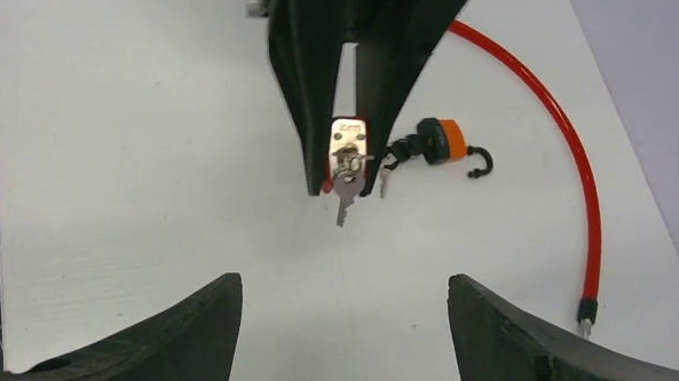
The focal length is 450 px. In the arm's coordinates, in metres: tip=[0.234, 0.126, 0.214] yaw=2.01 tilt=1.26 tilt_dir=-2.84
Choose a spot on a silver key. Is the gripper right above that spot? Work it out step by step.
Silver key: pixel (348, 184)
Spot straight below the gripper: (240, 348)
Gap right in the picture ≈ 0.016 m
Gap up in the picture ≈ 0.057 m
Picture right, in the arm's axes = (cos(yaw), sin(yaw)) = (cos(2.01), sin(2.01)) = (-0.425, 0.905)
Picture up, in the arm's axes = (-sin(yaw), cos(yaw)) = (-0.905, -0.425)
Move = gap right × picture right + gap up × picture up = 0.016 × (-0.425, 0.905) + 0.057 × (-0.905, -0.425) = (-0.058, -0.010) m
Target = tip + move = (0.234, 0.126) + (-0.058, -0.010) = (0.176, 0.116) m
Length of the move = √((-0.058)² + (-0.010)²) = 0.059 m
Lined up (within 0.02 m)? 0.059 ≥ 0.02, so no
